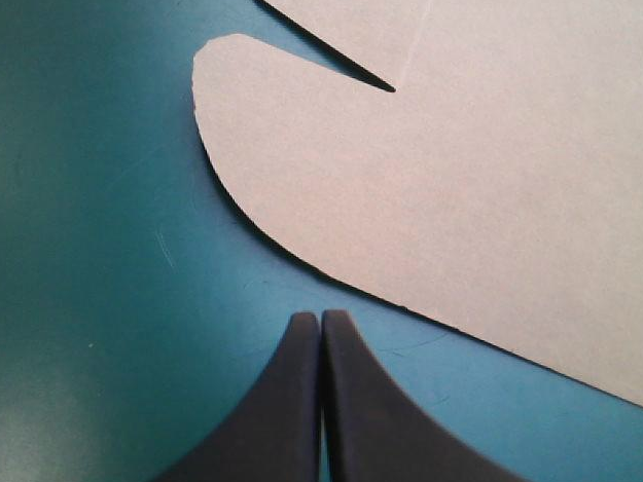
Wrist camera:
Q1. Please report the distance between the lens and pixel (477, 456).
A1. It's about 65 mm away.

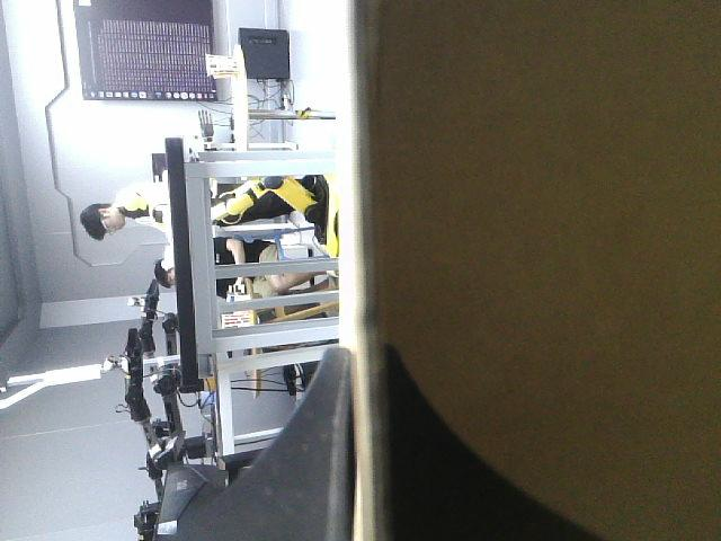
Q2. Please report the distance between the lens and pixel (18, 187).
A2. It's about 5029 mm away.

